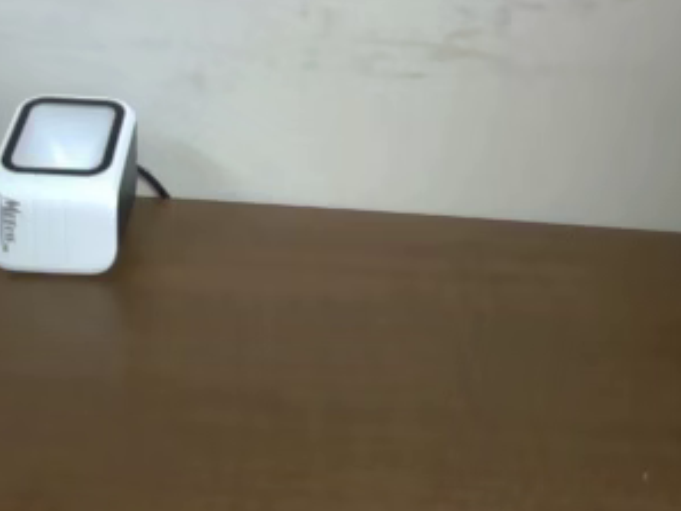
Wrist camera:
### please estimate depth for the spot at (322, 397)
The distance from the camera to the spot at (322, 397) comes out to 40.0 centimeters.

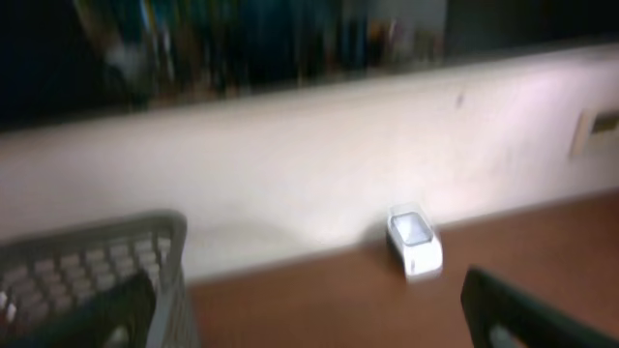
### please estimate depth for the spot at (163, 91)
The distance from the camera to the spot at (163, 91) comes out to 59.2 centimeters.

